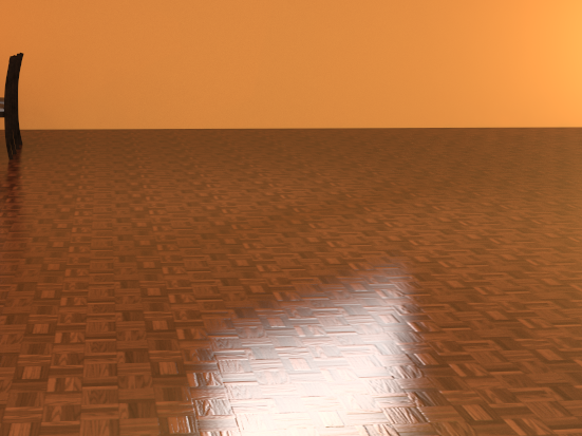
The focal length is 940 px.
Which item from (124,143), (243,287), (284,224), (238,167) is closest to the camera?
(243,287)

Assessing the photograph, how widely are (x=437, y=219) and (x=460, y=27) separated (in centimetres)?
492

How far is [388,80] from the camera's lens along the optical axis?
31.8 ft

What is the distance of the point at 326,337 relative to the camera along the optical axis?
330 cm

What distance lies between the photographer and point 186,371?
2.94 m

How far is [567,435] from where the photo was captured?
260 centimetres

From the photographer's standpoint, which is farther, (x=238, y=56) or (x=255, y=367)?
(x=238, y=56)

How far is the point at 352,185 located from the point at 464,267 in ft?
6.96

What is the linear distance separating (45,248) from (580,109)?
7272 mm

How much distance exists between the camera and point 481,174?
689 centimetres

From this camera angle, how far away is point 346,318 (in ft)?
11.5

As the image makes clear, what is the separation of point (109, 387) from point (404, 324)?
117cm

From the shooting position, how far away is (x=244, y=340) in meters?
3.24

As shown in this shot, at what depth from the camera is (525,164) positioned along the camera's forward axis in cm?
746

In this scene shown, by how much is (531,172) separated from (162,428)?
199 inches

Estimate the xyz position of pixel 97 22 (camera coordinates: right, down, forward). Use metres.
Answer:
(-1.90, -1.92, 8.99)

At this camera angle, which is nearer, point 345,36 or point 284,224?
point 284,224

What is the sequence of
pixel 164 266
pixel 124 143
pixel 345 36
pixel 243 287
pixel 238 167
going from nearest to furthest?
pixel 243 287, pixel 164 266, pixel 238 167, pixel 124 143, pixel 345 36

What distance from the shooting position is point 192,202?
5.62m

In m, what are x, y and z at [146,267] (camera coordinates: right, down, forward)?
(-0.64, 0.22, 4.12)

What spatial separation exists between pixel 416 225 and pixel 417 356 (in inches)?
80.6

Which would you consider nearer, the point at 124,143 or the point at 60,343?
the point at 60,343

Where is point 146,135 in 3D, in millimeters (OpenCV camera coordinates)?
(-1370, -779, 8774)
